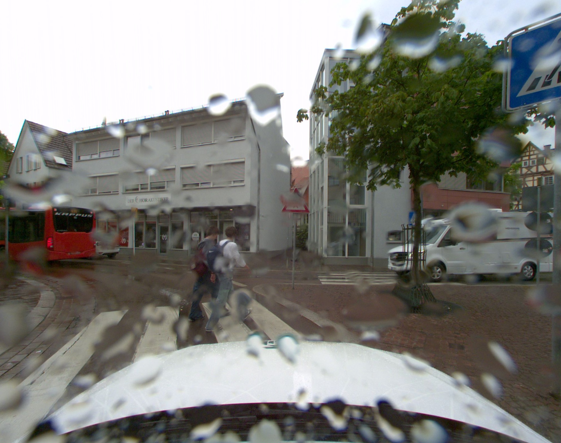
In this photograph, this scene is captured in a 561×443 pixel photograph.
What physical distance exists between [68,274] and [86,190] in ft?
34.2

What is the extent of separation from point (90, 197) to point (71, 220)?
7957mm

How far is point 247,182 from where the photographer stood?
52.8 feet

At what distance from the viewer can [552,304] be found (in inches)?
246

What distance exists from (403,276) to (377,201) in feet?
32.1

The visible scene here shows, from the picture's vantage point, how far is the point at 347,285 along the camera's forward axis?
8.53 m

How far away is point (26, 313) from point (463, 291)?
10.5 m

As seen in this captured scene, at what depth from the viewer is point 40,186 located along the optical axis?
76.3 ft

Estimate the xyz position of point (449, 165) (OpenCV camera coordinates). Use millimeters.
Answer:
(3687, -1197, 6161)

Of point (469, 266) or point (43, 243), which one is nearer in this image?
point (469, 266)

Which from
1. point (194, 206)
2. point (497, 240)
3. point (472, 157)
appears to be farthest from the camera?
point (194, 206)

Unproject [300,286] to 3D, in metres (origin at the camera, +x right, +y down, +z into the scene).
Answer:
(0.62, 1.99, 8.34)

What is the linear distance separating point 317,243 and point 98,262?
42.8 ft

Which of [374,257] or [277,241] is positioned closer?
[374,257]

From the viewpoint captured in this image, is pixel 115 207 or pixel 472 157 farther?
pixel 115 207

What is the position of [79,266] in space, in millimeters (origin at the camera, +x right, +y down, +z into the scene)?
(-10294, 2299, 13383)

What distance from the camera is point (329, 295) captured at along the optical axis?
7281 millimetres

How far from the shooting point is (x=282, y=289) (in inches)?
313

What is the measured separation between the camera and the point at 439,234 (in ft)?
40.5

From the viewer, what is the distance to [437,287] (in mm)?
8210

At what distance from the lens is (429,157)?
5027 mm

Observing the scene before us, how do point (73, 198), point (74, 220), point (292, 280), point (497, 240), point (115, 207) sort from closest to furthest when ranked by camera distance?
point (292, 280)
point (497, 240)
point (74, 220)
point (115, 207)
point (73, 198)

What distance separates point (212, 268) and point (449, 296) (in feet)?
20.1
